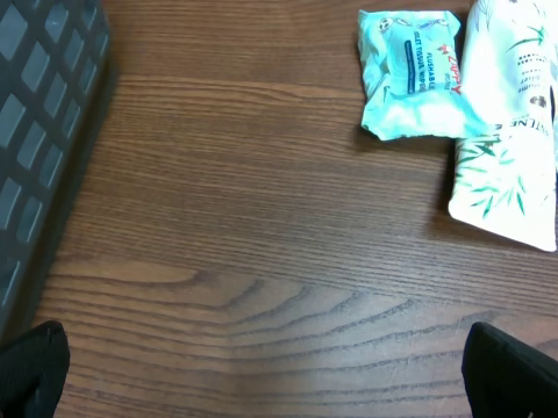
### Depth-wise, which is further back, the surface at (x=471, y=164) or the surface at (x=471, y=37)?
The surface at (x=471, y=37).

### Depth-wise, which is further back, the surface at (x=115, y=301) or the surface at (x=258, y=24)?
The surface at (x=258, y=24).

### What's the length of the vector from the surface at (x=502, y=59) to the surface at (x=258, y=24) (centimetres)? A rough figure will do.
20 cm.

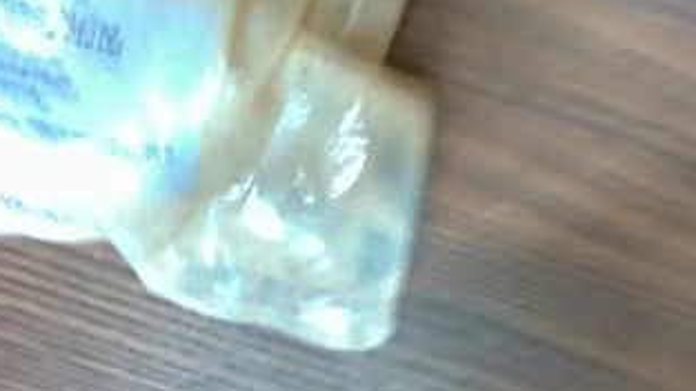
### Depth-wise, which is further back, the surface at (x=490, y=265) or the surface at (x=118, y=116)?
The surface at (x=490, y=265).

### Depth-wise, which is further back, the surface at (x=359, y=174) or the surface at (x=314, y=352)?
The surface at (x=314, y=352).

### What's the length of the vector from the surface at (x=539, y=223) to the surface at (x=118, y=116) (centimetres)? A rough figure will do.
8 cm.

